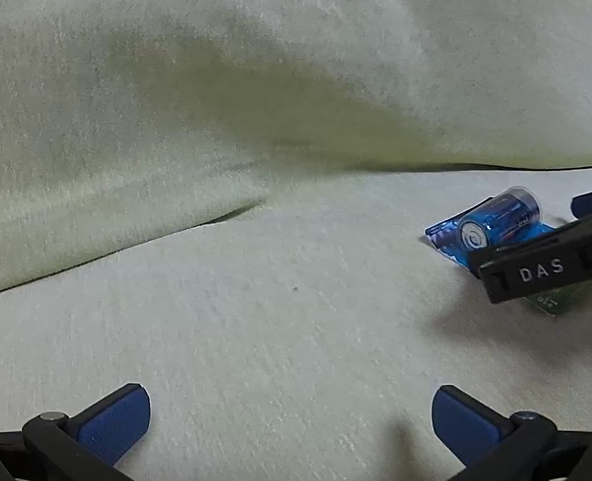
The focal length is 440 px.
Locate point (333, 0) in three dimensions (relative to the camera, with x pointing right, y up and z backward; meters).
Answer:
(0.023, 0.148, -0.243)

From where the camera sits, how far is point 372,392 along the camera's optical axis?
0.584ft

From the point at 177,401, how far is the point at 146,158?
14.2 centimetres

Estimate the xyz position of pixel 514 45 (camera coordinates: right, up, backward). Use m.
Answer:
(0.177, 0.164, -0.305)

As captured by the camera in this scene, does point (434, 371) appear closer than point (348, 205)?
Yes

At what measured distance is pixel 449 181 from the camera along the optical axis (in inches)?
14.12

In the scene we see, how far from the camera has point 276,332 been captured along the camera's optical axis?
0.209m

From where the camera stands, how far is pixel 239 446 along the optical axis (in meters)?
0.154

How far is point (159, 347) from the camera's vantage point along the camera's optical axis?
0.652ft

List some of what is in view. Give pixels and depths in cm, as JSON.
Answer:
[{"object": "sofa cushion", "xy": [233, 285], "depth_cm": 23.7}]

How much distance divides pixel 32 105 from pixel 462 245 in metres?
0.254

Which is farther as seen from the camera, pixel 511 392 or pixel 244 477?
pixel 511 392

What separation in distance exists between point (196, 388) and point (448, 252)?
0.561 feet

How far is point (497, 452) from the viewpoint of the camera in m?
0.074

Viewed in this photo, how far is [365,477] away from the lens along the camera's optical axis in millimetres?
143

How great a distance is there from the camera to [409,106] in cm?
30.7

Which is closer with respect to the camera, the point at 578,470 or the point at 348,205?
the point at 578,470

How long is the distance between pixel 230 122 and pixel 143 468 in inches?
7.76
